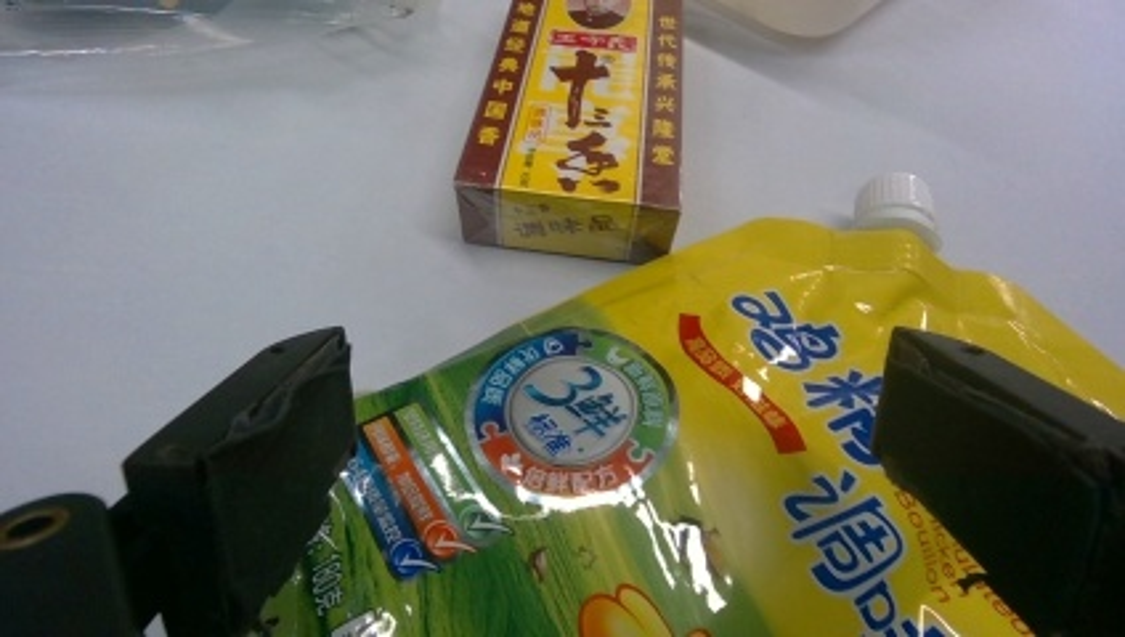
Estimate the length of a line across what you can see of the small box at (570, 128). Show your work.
Physical size ≈ 6.0 cm
Endpoints: (472, 126), (681, 132)
Size in the image = √((681 - 472)² + (132 - 126)²) = 209 px
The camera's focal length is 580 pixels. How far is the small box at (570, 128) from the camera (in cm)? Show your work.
Depth = focal length × physical size / size in the image = 580 × 6.0 / 209 = 16.7 cm
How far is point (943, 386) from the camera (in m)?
0.08
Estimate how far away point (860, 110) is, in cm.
21.0
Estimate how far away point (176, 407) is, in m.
0.14
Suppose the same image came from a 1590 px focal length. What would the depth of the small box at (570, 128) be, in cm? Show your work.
Depth = focal length × physical size / size in the image = 1590 × 6.0 / 209 = 45.6 cm
